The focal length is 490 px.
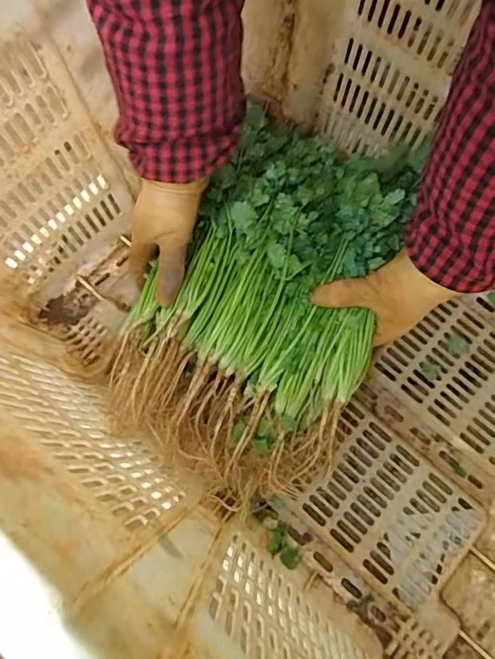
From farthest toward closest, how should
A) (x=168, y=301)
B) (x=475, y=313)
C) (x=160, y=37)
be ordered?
(x=475, y=313)
(x=168, y=301)
(x=160, y=37)

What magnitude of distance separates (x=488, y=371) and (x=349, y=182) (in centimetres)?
25.6

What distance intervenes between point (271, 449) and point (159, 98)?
311mm

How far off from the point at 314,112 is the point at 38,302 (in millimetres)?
381

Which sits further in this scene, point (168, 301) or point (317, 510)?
point (317, 510)

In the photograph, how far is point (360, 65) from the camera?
48.2 centimetres

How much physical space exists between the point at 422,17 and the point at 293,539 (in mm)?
485

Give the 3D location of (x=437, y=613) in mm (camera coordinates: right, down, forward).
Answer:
(181, 271, 469)

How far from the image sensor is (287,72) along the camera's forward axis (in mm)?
549

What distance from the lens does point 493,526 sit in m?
0.493

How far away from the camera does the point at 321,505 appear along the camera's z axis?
501 mm

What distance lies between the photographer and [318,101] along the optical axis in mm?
552

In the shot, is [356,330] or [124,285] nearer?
[356,330]

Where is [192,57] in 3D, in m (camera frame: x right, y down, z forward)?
(-0.037, -0.184, 0.334)

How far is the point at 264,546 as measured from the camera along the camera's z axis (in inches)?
18.89

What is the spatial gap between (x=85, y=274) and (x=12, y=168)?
171 millimetres

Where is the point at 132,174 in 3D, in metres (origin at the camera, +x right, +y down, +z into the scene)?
(-0.126, -0.170, 0.539)

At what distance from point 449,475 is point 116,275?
423 millimetres

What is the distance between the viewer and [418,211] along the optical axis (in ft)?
1.328

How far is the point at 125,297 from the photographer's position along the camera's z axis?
0.558 metres

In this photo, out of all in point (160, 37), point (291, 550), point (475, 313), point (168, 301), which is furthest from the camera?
point (475, 313)

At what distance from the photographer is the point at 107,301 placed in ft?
1.812
